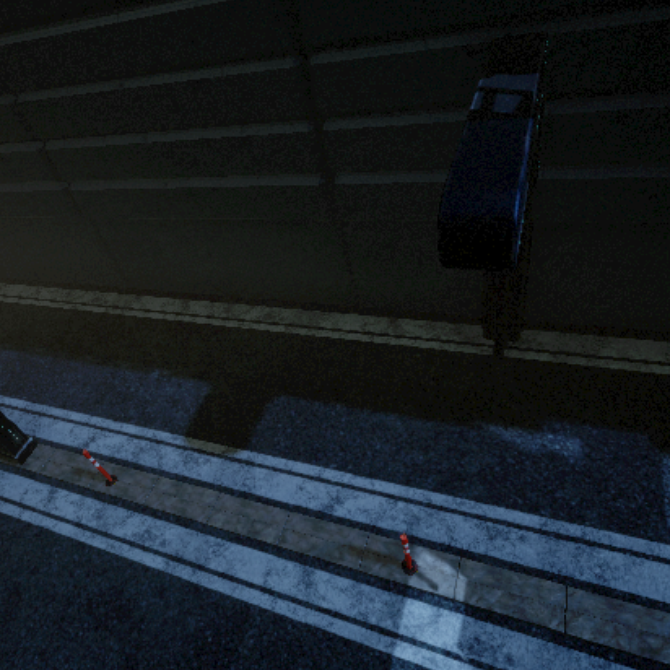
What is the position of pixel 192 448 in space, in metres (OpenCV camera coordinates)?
(-2.57, 2.02, 9.08)

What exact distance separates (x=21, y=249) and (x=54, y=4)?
23.4 ft

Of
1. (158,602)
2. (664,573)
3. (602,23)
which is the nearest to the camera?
(602,23)

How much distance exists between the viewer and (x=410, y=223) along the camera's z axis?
897 cm

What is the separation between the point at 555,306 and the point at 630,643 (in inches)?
200

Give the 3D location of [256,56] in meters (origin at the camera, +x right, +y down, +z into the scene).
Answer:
(-1.17, -4.05, 7.49)

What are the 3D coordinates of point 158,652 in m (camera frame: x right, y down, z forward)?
(-2.39, 4.28, 6.80)

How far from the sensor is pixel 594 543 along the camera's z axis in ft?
22.9

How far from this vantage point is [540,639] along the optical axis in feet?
20.9

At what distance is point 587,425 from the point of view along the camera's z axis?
26.9ft

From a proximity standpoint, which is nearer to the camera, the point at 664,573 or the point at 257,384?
the point at 664,573

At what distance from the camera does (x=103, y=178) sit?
395 inches

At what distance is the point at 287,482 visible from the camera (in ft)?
27.2

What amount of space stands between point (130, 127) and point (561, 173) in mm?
7025

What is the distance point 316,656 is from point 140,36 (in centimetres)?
905

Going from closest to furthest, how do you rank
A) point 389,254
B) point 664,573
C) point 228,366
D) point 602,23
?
point 602,23 < point 664,573 < point 389,254 < point 228,366

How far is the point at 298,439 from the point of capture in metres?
8.84

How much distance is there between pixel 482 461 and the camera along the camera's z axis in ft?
26.4

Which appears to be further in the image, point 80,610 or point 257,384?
point 257,384

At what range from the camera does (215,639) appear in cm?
681

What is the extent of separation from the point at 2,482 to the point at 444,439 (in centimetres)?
810

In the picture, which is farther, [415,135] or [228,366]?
[228,366]

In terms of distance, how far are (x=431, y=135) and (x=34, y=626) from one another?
9180 mm
